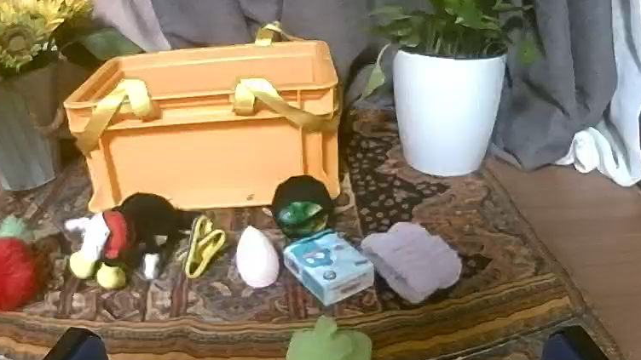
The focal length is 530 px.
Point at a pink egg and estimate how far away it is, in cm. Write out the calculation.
Location: (257, 258)
Edge pixels: (243, 232), (269, 286)
Span in pixels = sqrt((269 - 243)^2 + (286 - 232)^2) = 60 px
Actual span ≈ 5.4 cm
Depth = focal length * actual span / span in pixels = 530 * 5.4 / 60 = 47.7 cm
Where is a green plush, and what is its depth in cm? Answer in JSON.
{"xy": [327, 356], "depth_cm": 35.8}
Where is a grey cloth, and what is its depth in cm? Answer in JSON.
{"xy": [412, 260], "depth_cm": 44.0}
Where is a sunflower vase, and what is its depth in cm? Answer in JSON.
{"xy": [10, 103], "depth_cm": 57.2}
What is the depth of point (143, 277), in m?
0.483
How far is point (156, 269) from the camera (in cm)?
47.9
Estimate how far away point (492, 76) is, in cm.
57.7
